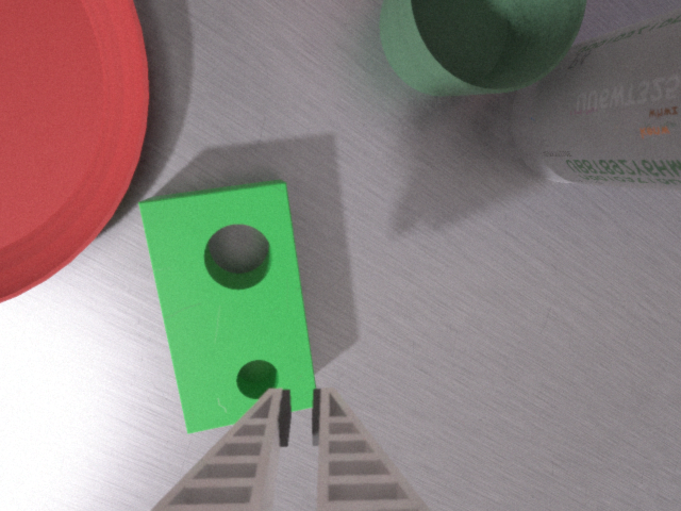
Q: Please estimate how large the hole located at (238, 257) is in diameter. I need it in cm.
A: 2.4
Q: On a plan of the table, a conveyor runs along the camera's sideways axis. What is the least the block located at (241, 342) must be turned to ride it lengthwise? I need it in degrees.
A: 83
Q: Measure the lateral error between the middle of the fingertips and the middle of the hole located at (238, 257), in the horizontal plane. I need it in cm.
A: 4.0
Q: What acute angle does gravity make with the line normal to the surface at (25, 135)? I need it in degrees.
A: 0
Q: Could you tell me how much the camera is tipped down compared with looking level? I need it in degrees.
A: 74
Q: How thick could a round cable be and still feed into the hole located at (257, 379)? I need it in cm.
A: 1.6
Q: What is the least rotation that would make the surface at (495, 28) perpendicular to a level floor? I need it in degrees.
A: 90
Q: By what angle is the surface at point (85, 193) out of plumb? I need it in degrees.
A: 56
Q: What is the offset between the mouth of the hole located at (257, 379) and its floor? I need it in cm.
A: 1.4
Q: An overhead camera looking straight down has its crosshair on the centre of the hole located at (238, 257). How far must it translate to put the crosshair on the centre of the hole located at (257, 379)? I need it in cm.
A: 4.7
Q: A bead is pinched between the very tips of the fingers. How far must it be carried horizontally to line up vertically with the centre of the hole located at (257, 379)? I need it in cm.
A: 1.6
